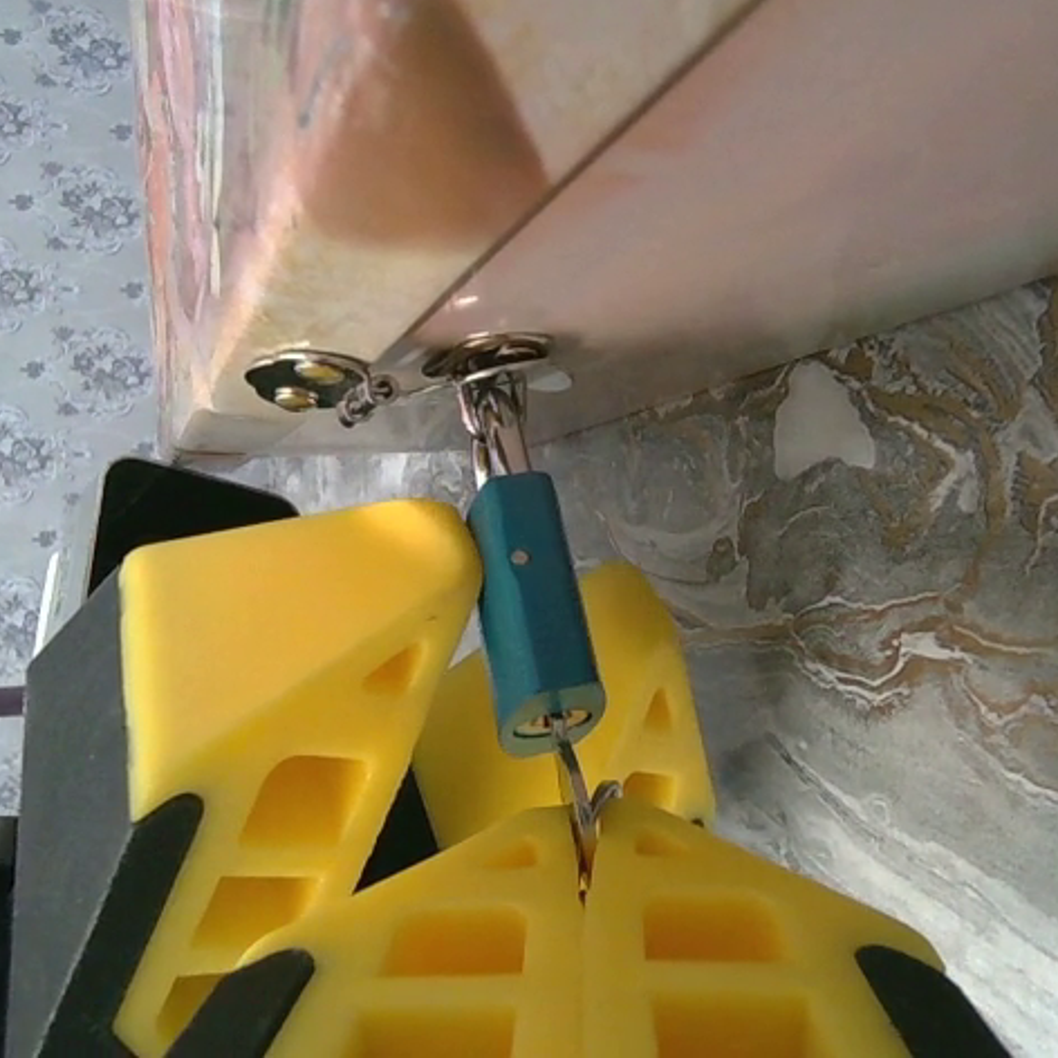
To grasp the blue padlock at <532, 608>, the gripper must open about 1.1 centimetres.
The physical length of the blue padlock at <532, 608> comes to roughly 2.8 centimetres.
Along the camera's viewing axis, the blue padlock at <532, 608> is 8.6 centimetres out.
